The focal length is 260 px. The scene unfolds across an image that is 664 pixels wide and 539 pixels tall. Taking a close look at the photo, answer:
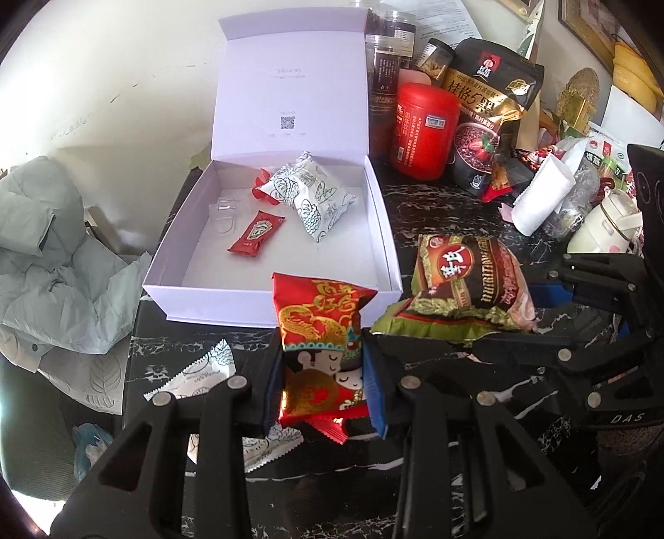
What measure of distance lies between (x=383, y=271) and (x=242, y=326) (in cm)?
14.4

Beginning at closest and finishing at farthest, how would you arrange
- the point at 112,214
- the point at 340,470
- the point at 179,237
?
the point at 340,470 → the point at 179,237 → the point at 112,214

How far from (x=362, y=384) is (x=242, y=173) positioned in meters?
0.33

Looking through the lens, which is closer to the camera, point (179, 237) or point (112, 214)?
point (179, 237)

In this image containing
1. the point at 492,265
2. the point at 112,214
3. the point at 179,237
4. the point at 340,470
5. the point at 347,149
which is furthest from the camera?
the point at 112,214

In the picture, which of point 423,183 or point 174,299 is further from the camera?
point 423,183

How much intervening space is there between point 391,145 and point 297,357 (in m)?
0.39

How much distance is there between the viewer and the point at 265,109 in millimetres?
305

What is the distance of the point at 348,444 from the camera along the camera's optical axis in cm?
16.4

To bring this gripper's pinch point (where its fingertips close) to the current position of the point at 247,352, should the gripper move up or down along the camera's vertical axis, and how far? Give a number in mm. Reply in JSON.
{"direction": "down", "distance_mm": 43}

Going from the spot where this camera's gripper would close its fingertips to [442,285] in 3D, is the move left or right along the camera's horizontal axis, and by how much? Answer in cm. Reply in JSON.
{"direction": "right", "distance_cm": 5.2}

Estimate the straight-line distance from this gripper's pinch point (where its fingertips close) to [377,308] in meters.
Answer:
0.08

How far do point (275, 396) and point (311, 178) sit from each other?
9.68 inches

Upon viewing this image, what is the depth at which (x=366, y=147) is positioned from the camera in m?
0.32

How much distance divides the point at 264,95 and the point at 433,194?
0.30 meters

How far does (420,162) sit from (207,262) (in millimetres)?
340

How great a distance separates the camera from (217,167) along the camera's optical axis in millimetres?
330

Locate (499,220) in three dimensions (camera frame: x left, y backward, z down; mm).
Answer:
(-286, -340, -74)

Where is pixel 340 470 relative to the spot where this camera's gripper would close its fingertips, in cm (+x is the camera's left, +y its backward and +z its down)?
(-1.2, -1.9, 12.4)

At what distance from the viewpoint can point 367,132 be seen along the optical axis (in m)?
0.32

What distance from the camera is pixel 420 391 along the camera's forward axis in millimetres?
72

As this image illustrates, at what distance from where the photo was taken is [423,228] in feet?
1.04

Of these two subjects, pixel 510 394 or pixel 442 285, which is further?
pixel 510 394

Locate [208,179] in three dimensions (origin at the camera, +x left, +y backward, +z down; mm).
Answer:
(160, -311, -118)

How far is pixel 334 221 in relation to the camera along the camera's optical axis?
1.011 feet

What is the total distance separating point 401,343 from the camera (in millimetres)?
220

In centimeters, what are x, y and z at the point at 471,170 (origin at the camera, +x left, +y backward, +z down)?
(-24.7, -35.5, -16.0)
